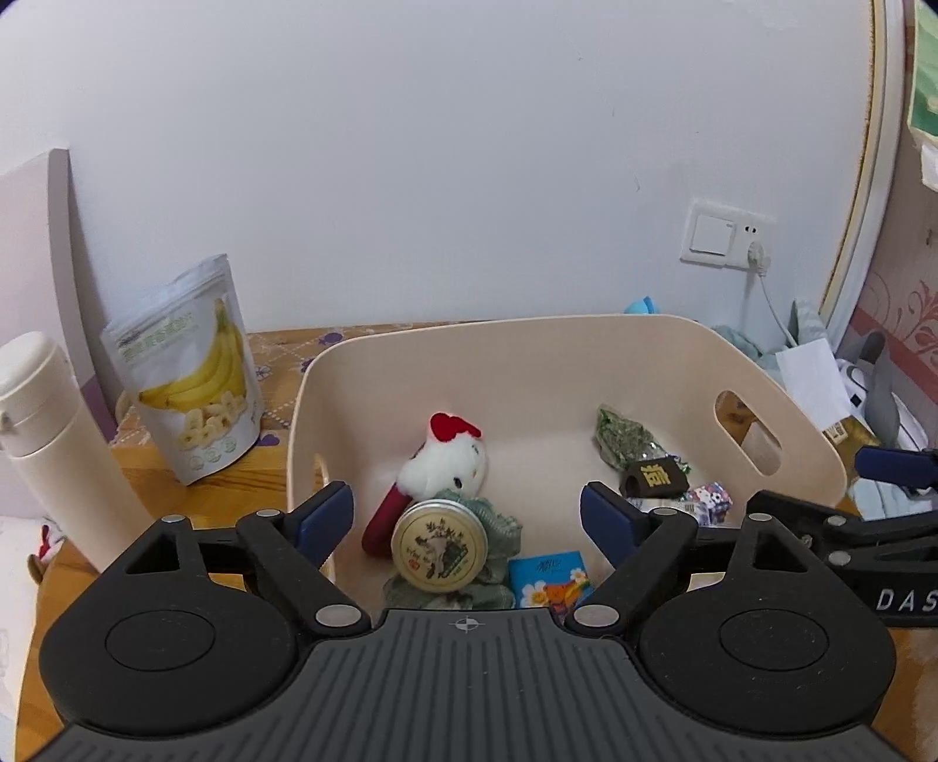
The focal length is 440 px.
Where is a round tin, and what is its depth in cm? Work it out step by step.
Location: (440, 548)
Endpoints: (390, 546), (488, 546)
Size in the image = 488 − 390 = 98 px
Physical size ≈ 5.3 cm
Distance from the camera = focal length × physical size ÷ size in the image = 440 × 5.3 ÷ 98 = 23.8 cm
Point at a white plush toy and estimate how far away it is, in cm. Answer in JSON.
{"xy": [452, 463], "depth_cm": 27.5}
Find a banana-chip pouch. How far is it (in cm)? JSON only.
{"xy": [194, 375], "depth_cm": 27.8}
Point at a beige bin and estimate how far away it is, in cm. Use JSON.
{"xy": [499, 328], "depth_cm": 28.3}
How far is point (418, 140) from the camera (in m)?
0.396
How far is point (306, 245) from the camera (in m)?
0.442
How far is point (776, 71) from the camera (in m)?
0.361
